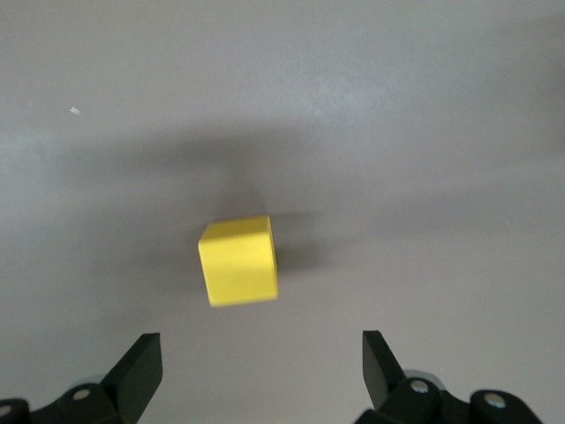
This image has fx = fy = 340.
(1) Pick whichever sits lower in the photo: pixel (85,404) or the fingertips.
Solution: pixel (85,404)
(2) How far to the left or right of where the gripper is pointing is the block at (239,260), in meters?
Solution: 0.02 left
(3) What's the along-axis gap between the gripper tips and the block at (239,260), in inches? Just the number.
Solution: 3
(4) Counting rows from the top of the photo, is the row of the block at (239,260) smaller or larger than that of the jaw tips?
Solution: smaller
